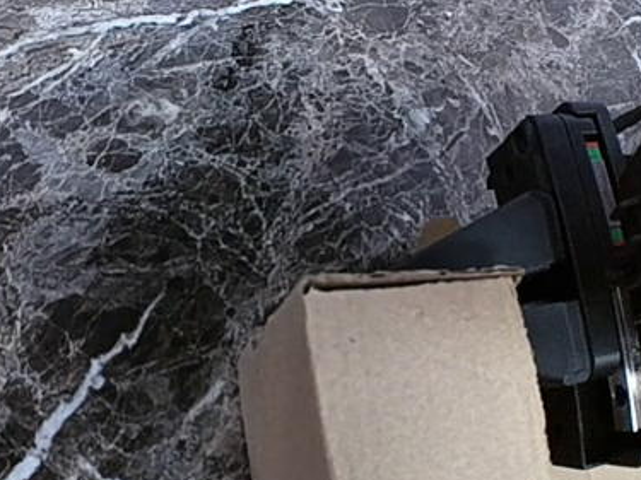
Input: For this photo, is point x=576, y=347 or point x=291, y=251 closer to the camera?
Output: point x=576, y=347
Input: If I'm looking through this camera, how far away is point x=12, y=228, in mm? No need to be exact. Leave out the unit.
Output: 180
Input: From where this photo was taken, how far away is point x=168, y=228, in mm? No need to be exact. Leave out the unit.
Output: 200
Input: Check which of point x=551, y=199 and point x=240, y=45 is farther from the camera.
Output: point x=240, y=45
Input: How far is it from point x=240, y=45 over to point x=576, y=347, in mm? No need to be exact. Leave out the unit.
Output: 179
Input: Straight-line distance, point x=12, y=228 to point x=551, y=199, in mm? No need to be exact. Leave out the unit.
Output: 168
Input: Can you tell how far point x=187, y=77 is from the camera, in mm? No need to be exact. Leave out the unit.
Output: 224
